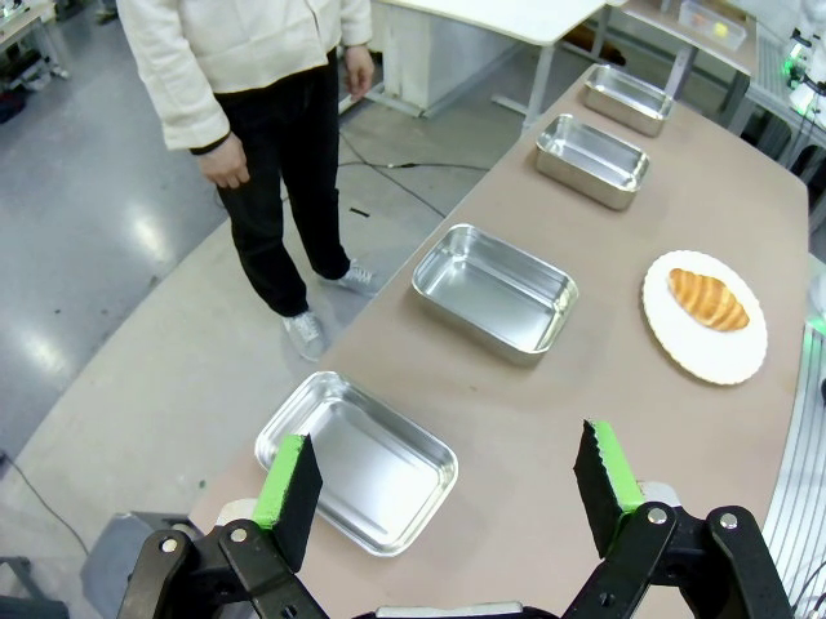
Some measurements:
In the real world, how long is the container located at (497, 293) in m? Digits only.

0.187

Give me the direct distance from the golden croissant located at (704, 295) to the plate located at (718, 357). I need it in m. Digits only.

0.090

